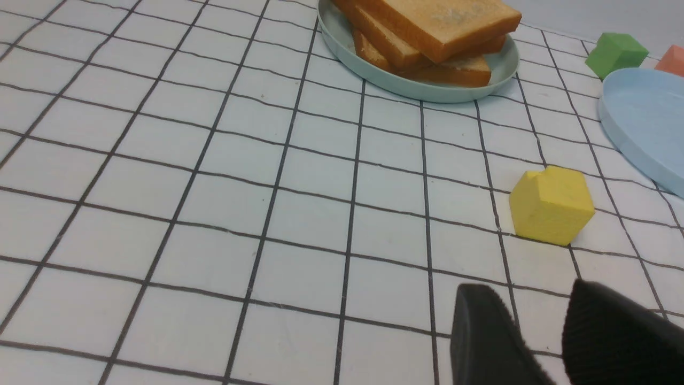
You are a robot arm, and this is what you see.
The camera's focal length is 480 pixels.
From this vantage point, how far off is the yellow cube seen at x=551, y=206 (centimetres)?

28.8

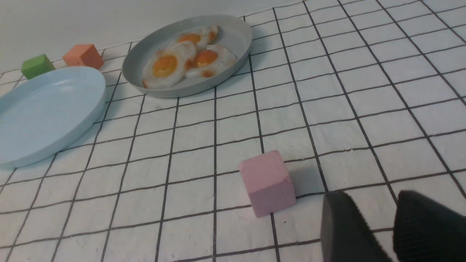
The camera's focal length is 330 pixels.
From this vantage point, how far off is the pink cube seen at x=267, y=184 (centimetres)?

25.0

